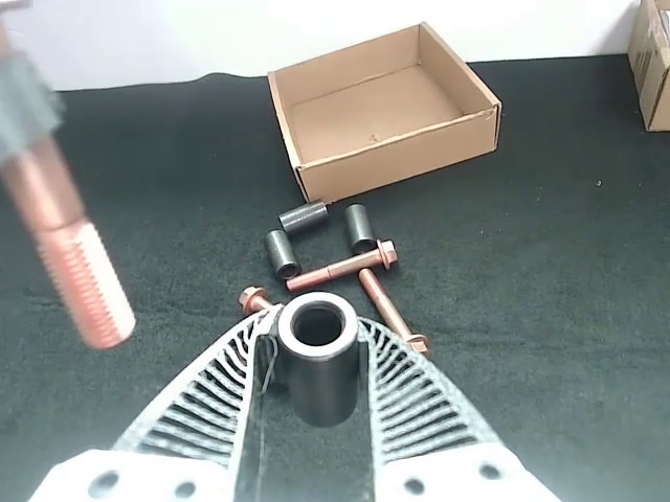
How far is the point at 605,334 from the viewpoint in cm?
26.0

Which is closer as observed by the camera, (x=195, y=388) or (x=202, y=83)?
(x=195, y=388)

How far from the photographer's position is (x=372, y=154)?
13.57 inches

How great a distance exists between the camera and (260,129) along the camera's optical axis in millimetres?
459

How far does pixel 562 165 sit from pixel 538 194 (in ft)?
0.108

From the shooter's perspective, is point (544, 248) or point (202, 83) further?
point (202, 83)

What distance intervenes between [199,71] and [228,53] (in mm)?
44

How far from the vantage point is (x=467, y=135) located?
0.350 metres

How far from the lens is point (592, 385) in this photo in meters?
0.245

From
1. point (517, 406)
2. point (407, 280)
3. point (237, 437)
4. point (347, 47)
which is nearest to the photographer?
point (237, 437)

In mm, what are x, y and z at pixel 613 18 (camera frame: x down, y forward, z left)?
(-188, 397, -238)

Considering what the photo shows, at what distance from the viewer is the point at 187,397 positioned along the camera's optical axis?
98 millimetres

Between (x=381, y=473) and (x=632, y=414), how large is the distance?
8.31 inches

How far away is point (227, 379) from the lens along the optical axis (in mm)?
102

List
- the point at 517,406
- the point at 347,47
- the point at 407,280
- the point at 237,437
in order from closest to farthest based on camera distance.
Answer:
1. the point at 237,437
2. the point at 517,406
3. the point at 407,280
4. the point at 347,47

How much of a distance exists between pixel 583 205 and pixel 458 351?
0.138m

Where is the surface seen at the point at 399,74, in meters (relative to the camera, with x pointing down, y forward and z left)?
(-0.161, 0.456, -0.067)

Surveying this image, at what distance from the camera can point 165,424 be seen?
8.9 cm

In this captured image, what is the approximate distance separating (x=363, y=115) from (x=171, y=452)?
0.382 meters

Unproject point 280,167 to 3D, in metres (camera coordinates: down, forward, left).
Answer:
(-0.067, 0.420, 0.044)

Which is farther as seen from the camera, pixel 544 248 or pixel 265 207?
pixel 265 207

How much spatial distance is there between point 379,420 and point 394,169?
286 millimetres

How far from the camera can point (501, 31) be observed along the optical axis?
428 mm
